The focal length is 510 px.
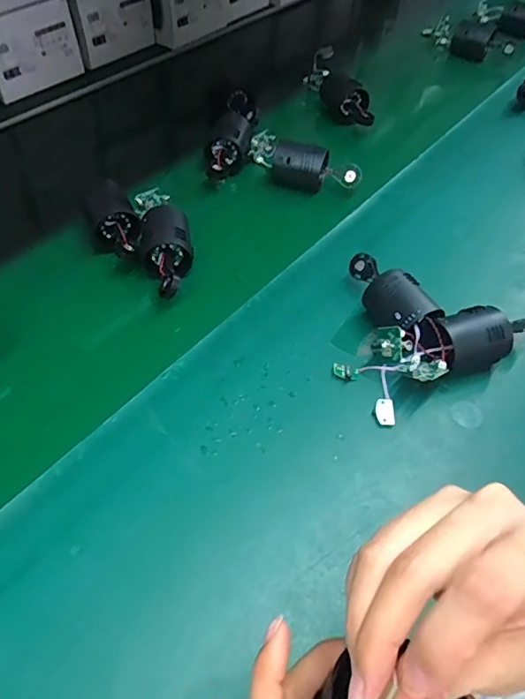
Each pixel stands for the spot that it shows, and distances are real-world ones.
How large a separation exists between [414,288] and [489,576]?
1.276 feet

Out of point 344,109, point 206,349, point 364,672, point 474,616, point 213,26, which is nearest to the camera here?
point 474,616

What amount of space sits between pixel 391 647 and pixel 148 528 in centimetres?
27.3

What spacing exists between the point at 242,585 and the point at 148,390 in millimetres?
196

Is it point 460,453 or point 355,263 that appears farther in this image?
point 355,263

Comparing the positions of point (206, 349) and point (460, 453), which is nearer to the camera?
point (460, 453)

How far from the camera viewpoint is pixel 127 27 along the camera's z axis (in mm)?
926

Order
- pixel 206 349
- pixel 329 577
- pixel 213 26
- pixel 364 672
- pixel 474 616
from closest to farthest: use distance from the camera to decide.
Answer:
1. pixel 474 616
2. pixel 364 672
3. pixel 329 577
4. pixel 206 349
5. pixel 213 26

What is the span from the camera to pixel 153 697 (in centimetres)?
33.8

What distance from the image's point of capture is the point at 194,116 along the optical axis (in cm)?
109.0

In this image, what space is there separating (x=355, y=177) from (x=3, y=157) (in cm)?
59.4

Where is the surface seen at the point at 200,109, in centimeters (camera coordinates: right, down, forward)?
(-13.1, -50.5, 107.8)

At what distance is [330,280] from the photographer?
0.598 metres

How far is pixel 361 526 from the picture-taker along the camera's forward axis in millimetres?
413

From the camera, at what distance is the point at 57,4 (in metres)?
0.805

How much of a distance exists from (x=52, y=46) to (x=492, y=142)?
2.346 ft

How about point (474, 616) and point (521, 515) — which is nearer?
point (474, 616)

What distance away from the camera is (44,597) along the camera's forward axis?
37.0cm

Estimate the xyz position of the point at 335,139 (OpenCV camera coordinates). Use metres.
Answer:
(0.138, -0.400, 0.971)

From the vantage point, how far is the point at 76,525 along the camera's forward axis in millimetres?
403

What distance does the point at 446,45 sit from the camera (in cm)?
105.5

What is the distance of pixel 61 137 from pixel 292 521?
0.806 metres

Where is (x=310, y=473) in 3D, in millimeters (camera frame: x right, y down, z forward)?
(41, 107, 441)
